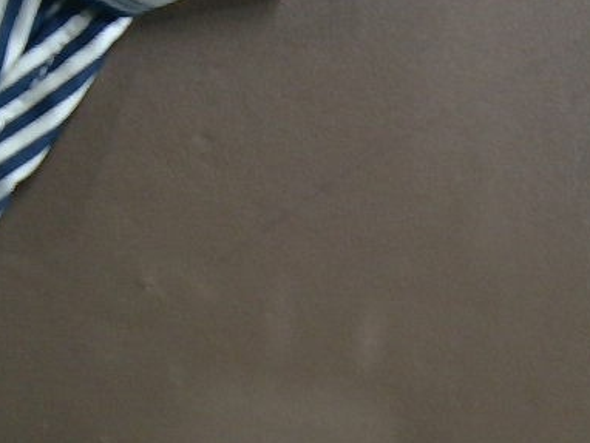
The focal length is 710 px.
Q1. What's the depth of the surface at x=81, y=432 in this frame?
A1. 17.1 centimeters

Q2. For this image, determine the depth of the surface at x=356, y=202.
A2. 17.2 centimeters

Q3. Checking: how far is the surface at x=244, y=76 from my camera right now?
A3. 16.4 centimeters

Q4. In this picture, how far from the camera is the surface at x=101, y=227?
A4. 16.5 centimeters

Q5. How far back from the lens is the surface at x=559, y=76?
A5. 17.4 centimeters

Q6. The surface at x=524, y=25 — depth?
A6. 17.0 centimeters

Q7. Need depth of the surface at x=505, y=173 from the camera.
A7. 17.6 centimeters

